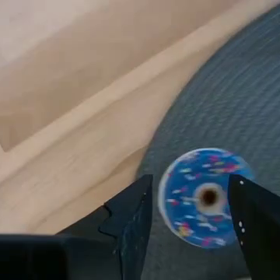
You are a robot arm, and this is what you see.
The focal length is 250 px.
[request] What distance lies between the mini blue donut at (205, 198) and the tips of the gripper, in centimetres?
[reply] 1.8cm.
